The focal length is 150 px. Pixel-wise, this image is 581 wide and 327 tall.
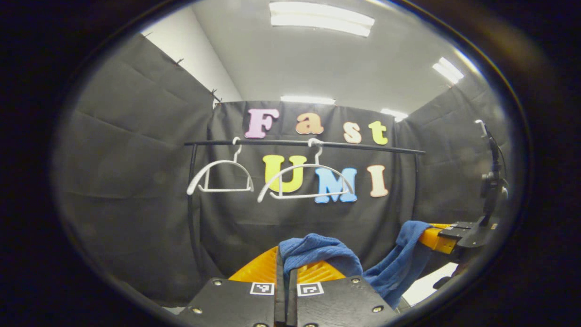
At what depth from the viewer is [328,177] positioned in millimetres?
1094

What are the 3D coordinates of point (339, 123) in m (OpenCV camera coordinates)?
(0.418, -0.385, 1.196)

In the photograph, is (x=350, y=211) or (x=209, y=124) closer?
(x=350, y=211)

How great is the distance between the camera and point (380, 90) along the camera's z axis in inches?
78.82

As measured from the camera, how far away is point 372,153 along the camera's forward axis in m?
1.08

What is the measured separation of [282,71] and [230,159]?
6.739 feet

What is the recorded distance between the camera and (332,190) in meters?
1.06

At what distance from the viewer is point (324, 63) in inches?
71.42

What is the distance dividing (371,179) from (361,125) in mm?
525

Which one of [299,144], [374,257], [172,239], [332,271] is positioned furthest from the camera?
[374,257]

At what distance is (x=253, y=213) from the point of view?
973 mm

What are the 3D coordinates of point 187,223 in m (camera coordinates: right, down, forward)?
(-0.731, 0.480, 0.812)

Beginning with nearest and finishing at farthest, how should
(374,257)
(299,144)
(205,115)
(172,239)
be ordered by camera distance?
(299,144) < (172,239) < (374,257) < (205,115)

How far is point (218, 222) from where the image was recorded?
0.94 m

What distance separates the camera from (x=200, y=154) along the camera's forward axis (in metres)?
1.06

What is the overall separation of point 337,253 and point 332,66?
2595mm

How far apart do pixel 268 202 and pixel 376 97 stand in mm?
2729

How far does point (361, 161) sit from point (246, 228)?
3.367 feet

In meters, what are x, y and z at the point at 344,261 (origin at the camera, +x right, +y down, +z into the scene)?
(0.055, 0.110, 0.114)

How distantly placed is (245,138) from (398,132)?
137.4 centimetres

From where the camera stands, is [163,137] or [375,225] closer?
[163,137]

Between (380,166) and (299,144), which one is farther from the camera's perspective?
(380,166)

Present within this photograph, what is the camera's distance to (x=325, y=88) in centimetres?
240.9
